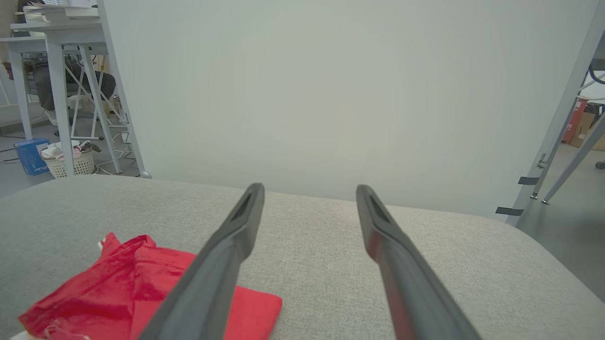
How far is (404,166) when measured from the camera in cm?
61.1

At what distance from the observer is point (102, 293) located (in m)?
0.215

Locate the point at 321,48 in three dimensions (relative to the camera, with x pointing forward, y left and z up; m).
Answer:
(0.544, -0.050, 0.285)

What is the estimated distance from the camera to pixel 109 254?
255 mm

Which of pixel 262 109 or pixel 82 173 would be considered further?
pixel 82 173

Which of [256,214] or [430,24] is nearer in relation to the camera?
[256,214]

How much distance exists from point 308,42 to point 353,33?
104 millimetres

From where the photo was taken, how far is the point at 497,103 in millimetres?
505

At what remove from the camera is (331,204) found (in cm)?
46.8

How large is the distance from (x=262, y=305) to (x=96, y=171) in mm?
1717

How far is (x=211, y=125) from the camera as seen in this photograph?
69.9 cm

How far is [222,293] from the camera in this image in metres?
0.065

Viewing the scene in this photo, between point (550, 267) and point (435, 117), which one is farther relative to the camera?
point (435, 117)

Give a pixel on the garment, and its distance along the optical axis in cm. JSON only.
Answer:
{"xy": [118, 283], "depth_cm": 22.9}

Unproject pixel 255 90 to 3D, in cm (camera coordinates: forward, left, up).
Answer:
(62.1, 12.1, 21.2)

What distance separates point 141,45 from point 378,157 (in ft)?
2.434

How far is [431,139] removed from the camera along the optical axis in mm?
569

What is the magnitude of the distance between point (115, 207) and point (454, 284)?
55.2cm
